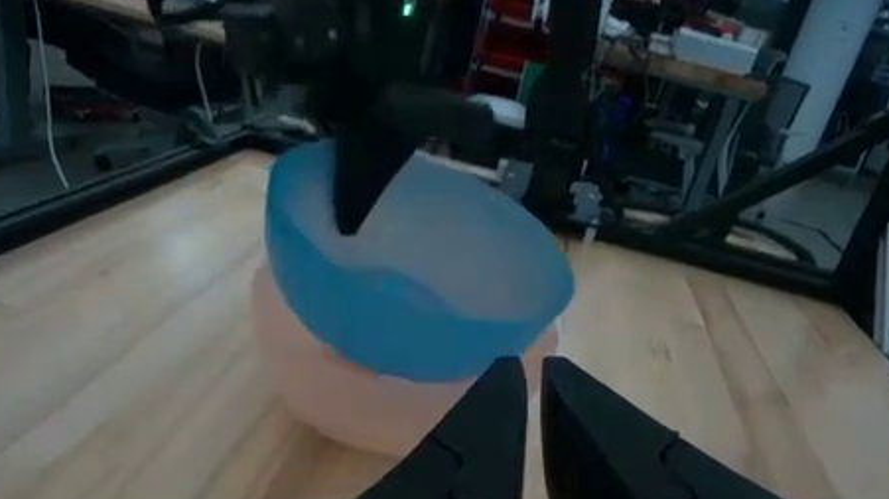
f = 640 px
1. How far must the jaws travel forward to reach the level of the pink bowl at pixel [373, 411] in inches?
7.3
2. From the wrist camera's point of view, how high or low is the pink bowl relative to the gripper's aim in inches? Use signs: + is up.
-4.6
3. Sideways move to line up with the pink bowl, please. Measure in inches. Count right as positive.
-2.6
